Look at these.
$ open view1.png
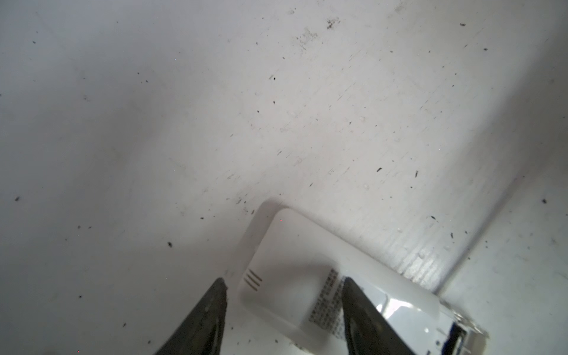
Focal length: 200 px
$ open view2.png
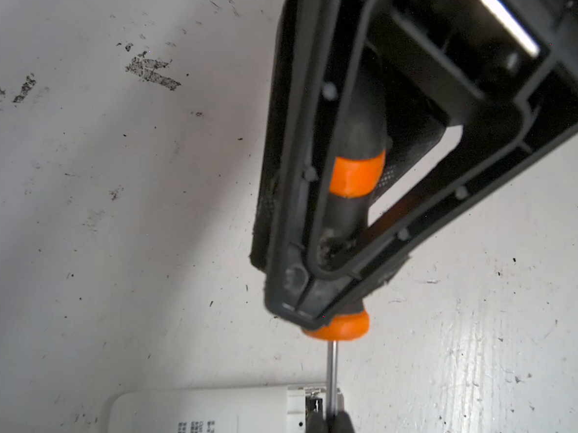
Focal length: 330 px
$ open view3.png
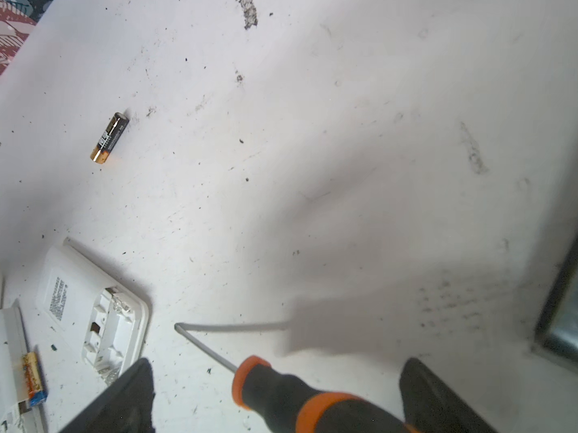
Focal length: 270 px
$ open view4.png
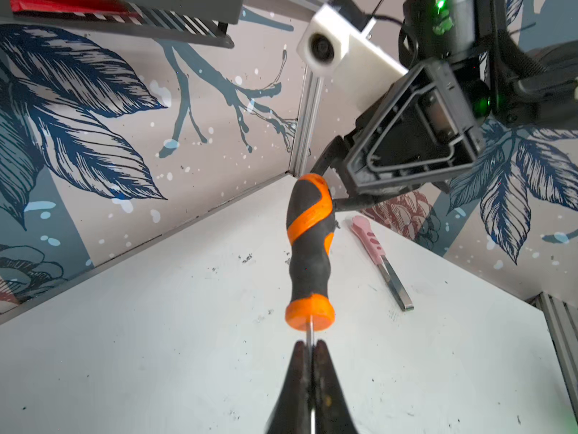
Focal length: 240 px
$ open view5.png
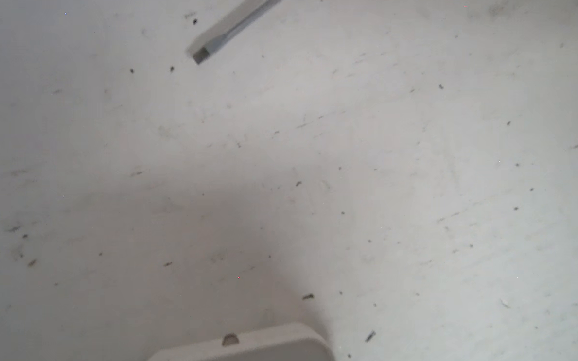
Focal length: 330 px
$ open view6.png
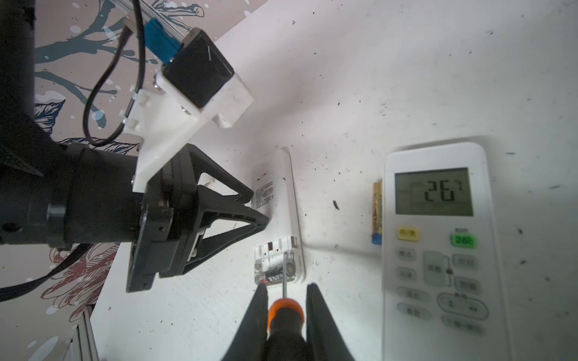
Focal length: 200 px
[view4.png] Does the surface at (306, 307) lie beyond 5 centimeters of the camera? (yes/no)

yes

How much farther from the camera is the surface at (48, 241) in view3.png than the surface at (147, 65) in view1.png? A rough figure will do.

12 centimeters

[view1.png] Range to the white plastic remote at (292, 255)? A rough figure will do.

10 centimeters

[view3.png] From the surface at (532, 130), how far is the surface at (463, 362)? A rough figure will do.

8 centimeters

